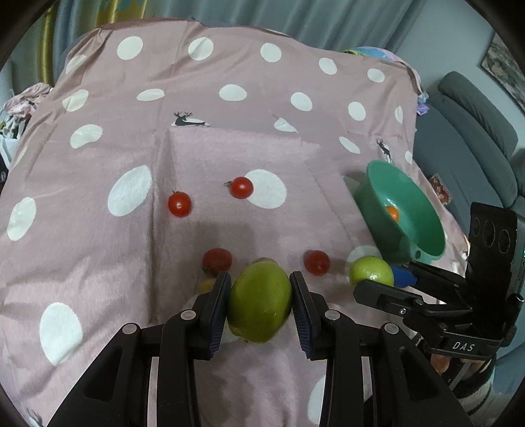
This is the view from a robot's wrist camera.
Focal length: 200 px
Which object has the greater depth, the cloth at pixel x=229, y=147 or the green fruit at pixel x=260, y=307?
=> The cloth
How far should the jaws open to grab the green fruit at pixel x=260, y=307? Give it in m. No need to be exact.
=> Approximately 0.03 m
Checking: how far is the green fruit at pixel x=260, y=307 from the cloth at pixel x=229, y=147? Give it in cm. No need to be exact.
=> Approximately 26 cm
